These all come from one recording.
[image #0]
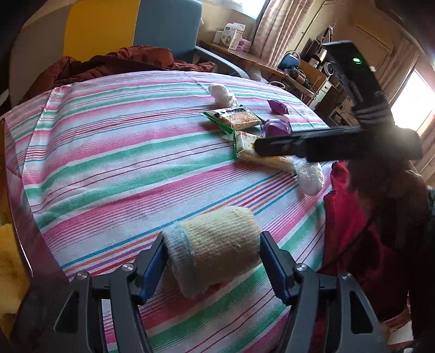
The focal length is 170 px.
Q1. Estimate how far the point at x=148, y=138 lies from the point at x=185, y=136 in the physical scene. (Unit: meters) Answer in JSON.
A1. {"answer_m": 0.05}

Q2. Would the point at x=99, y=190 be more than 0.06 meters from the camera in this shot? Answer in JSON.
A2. {"answer": true}

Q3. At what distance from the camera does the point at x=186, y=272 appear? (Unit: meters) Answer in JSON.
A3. {"answer_m": 0.09}

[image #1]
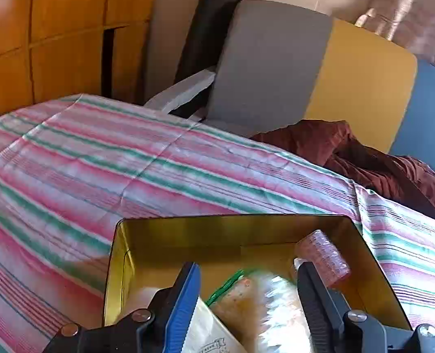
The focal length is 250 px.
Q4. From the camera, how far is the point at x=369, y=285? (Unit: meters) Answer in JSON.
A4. {"answer_m": 0.22}

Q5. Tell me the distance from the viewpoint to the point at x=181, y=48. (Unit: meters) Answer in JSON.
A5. {"answer_m": 1.19}

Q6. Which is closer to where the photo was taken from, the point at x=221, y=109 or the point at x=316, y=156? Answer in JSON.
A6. {"answer": "point at x=316, y=156"}

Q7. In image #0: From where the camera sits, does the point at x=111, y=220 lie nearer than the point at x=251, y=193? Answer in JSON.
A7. {"answer": true}

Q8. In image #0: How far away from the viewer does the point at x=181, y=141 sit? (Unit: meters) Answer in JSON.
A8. {"answer_m": 0.21}

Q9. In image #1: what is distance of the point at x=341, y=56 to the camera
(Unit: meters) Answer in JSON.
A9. {"answer_m": 0.77}

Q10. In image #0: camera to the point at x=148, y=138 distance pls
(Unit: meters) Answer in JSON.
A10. {"answer_m": 0.19}

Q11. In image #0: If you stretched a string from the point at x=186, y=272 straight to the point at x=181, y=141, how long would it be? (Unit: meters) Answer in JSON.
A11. {"answer_m": 0.16}

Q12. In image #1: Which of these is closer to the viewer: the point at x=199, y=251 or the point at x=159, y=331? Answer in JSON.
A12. {"answer": "point at x=159, y=331"}

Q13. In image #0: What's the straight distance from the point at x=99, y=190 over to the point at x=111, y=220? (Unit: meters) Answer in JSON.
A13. {"answer_m": 0.03}

